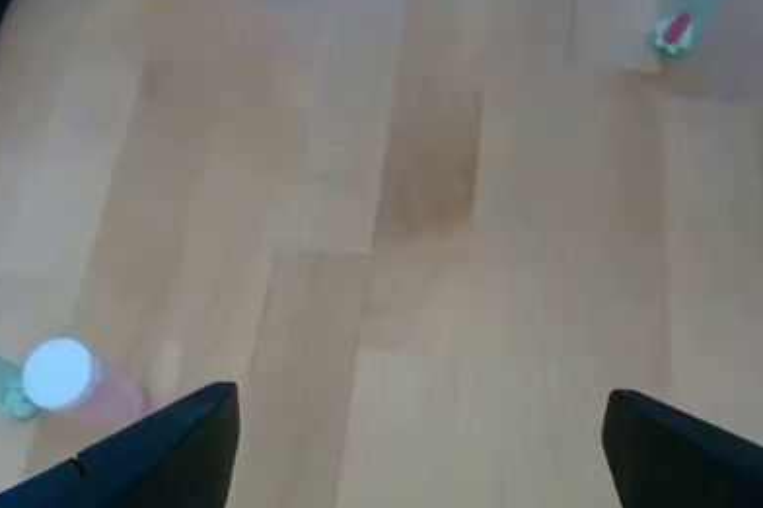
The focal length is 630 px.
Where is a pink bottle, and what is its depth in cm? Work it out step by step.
Pixel: (76, 388)
Edge pixels: (66, 416), (102, 362)
Size in the image = √((102 − 66)² + (416 − 362)²) = 65 px
True size ≈ 2.3 cm
Depth = focal length × true size / size in the image = 630 × 2.3 / 65 = 22.3 cm
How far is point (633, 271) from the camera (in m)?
0.300
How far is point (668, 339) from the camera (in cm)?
28.7
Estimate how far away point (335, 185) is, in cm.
32.5
